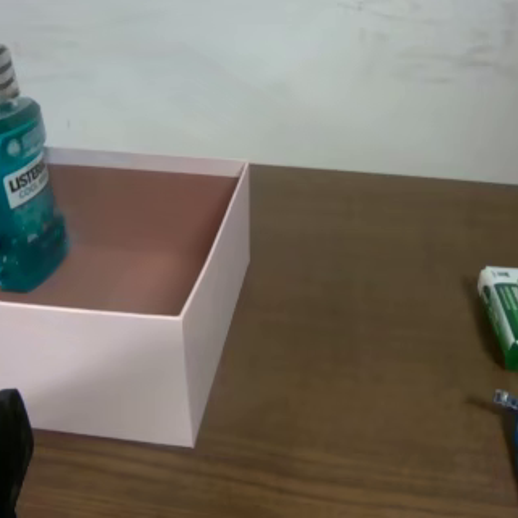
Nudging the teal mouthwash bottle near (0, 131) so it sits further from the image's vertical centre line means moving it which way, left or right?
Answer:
left
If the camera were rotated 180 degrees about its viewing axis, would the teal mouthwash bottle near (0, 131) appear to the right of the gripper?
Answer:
yes
